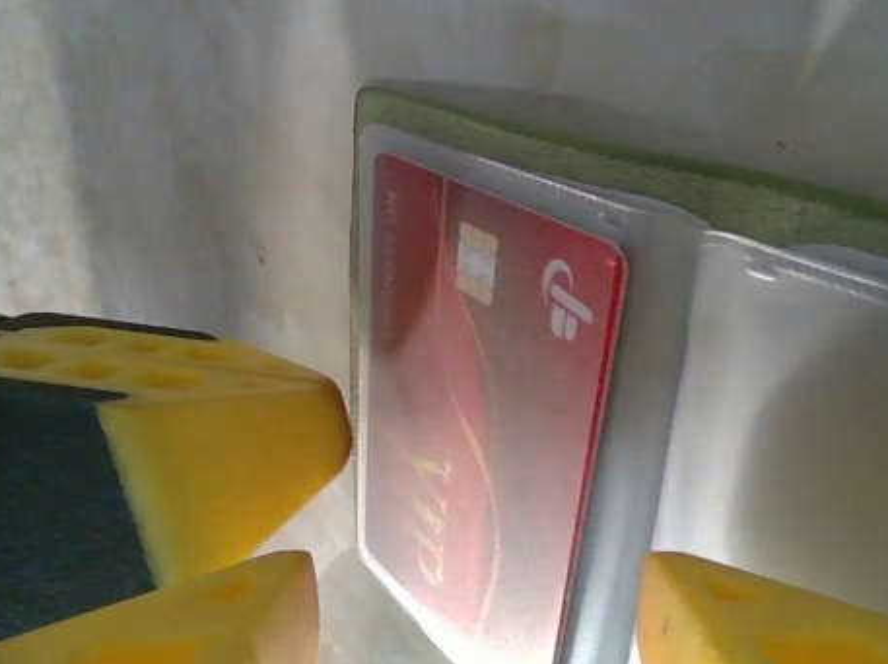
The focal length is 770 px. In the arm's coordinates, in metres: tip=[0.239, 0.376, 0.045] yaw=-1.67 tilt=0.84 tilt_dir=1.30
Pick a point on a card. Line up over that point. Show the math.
Card: pixel (494, 317)
Where the gripper would land: (595, 517)
Error right in the picture ≈ -0.020 m
Error up in the picture ≈ 0.025 m
Picture right, in the arm's axes = (cos(yaw), sin(yaw)) = (cos(-1.67), sin(-1.67)) = (-0.099, -0.995)
Picture up, in the arm's axes = (-sin(yaw), cos(yaw)) = (0.995, -0.099)
Move = error right × picture right + error up × picture up = -0.020 × (-0.099, -0.995) + 0.025 × (0.995, -0.099) = (0.027, 0.017) m
Goal = tip + move = (0.239, 0.376) + (0.027, 0.017) = (0.266, 0.393) m
Distance to move = √(0.027² + 0.017²) = 0.032 m
Lined up before the move (within 0.02 m)? 0.032 ≥ 0.02, so no
